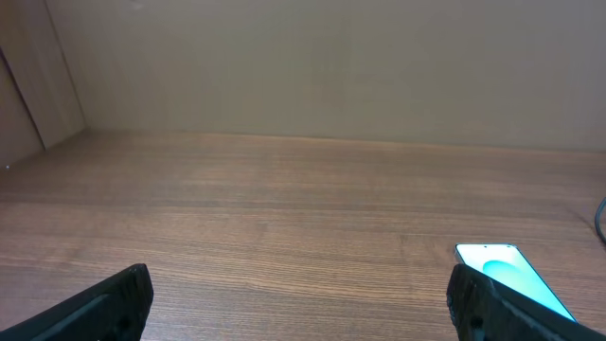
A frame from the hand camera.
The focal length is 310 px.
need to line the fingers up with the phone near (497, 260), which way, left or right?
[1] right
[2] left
[1]
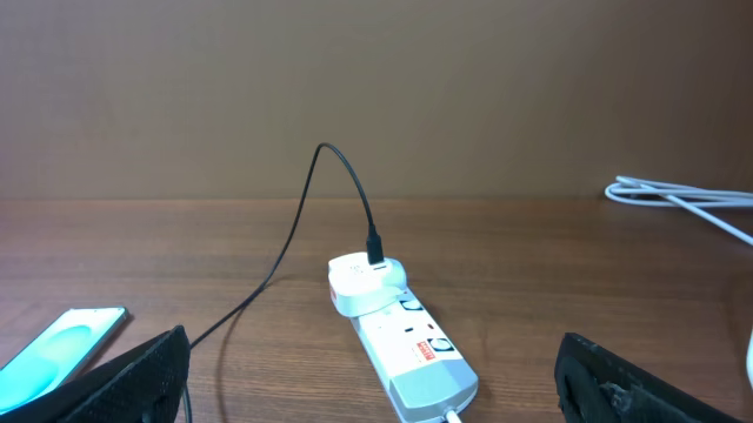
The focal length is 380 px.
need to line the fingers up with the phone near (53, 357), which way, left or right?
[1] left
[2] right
[1]
